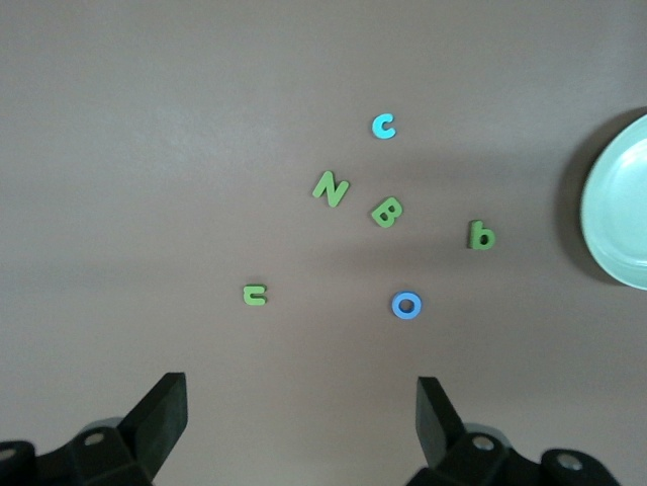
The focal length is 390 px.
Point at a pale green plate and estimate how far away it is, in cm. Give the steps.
Position in the image: (614, 196)
Edge pixels: (614, 139), (614, 276)
Apparent size = 276 - 139 = 137 px
True size ≈ 14.7 cm
Depth = focal length * true size / apparent size = 390 * 14.7 / 137 = 41.8 cm
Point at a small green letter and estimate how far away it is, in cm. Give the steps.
Position in the image: (389, 210)
Edge pixels: (377, 223), (399, 201)
Apparent size = sqrt((399 - 377)^2 + (223 - 201)^2) = 31 px
True size ≈ 3.3 cm
Depth = focal length * true size / apparent size = 390 * 3.3 / 31 = 41.5 cm
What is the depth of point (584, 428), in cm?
49.7
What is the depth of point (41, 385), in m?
0.490
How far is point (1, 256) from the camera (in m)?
0.451
